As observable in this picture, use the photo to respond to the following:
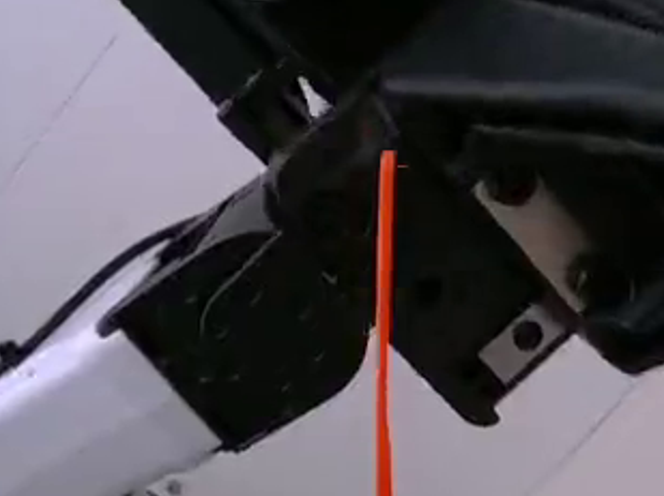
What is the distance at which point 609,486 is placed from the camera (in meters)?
0.764

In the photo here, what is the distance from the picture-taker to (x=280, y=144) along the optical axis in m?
0.226

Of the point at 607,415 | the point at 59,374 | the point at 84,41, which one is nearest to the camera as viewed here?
the point at 59,374

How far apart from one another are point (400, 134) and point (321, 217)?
18 mm

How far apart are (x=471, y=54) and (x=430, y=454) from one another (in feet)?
2.561

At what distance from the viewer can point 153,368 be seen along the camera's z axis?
0.799 feet

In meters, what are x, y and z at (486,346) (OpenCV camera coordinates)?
(0.029, 0.019, 0.157)

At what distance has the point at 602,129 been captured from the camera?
10.1cm

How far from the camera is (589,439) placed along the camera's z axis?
2.781 feet

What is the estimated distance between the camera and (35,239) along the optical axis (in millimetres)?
809

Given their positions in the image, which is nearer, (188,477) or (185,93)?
(185,93)

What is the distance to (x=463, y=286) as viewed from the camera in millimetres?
152

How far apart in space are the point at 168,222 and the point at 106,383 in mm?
565

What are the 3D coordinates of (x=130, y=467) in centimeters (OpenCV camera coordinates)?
(-6.3, 6.9, 26.2)

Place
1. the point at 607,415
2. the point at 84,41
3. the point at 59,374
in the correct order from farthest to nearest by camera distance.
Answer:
the point at 607,415 → the point at 84,41 → the point at 59,374

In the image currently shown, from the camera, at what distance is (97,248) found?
81.1 centimetres

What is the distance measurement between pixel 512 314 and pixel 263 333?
0.094 metres

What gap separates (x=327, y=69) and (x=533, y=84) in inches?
2.35

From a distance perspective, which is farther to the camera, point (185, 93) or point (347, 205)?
point (185, 93)

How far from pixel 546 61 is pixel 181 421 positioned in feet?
0.577

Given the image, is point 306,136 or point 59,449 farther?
point 59,449

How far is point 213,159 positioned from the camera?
31.37 inches

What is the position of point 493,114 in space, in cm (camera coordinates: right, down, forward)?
(2.2, -1.8, 11.6)
